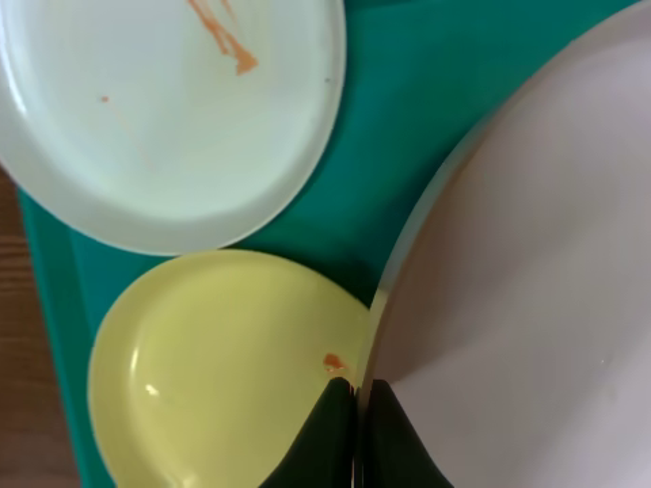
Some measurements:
### Compute the depth of the spot at (16, 198) in camera coordinates.
About 26.7 centimeters.

### Compute the depth of the spot at (6, 126) in camera coordinates.
About 22.4 centimeters.

### Compute the depth of the pale yellow-green round plate at (216, 373) in camera coordinates.
About 24.5 centimeters.

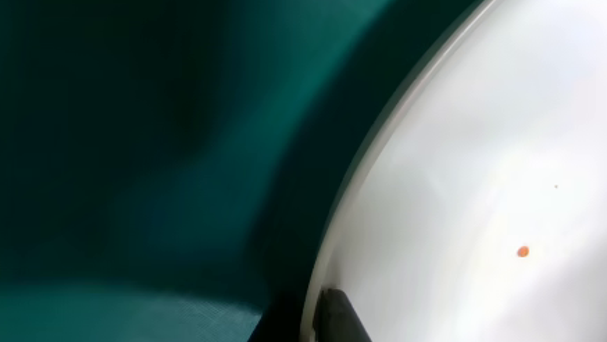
### Compute the depth of the spot at (192, 84) in camera coordinates.
About 7.7 centimeters.

### Compute the depth of the tray at (460, 193) in camera coordinates.
About 9.2 centimeters.

### Compute the depth of the spot at (485, 84) in camera coordinates.
About 8.2 centimeters.

